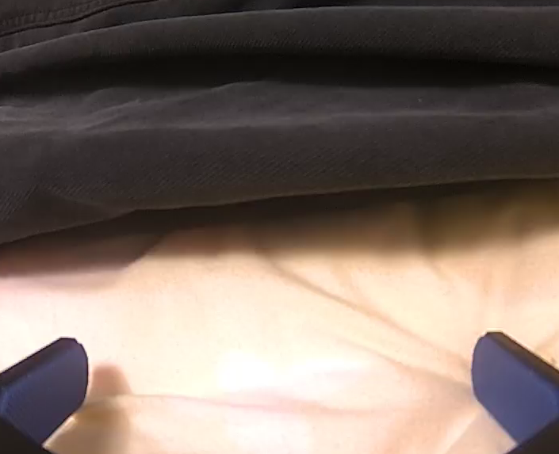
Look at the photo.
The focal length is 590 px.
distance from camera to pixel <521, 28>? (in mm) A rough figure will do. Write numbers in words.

One hundred fifty millimetres.

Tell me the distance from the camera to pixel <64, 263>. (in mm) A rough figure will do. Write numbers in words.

One hundred seventy-four millimetres.

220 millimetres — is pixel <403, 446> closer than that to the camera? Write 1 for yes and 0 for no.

1

